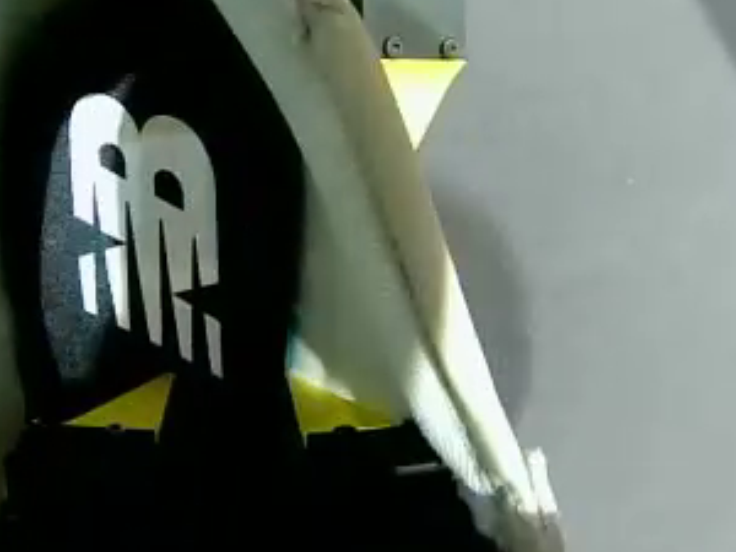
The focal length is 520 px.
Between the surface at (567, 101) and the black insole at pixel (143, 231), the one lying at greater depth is the surface at (567, 101).
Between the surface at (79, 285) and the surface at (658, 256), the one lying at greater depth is the surface at (658, 256).
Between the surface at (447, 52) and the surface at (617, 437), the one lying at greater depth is the surface at (617, 437).
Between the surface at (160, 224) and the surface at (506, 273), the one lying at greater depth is the surface at (506, 273).
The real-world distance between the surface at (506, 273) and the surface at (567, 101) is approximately 6.1 cm.
